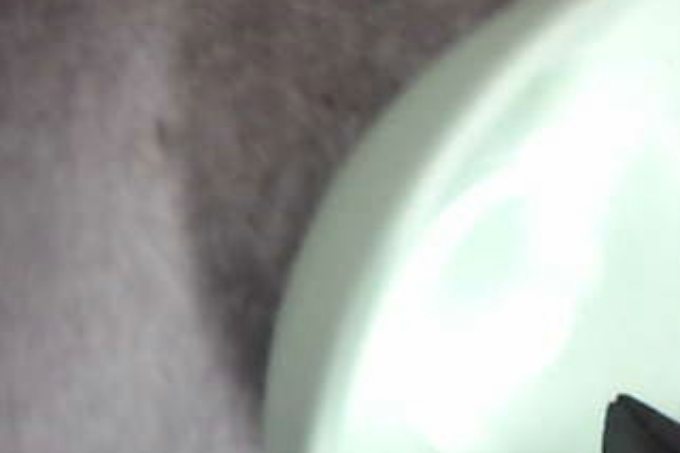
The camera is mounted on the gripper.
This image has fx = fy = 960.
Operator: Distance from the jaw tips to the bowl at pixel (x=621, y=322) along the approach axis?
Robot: Roughly 5.5 cm.
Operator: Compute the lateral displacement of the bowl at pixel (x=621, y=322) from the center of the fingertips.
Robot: 6.7 cm right.
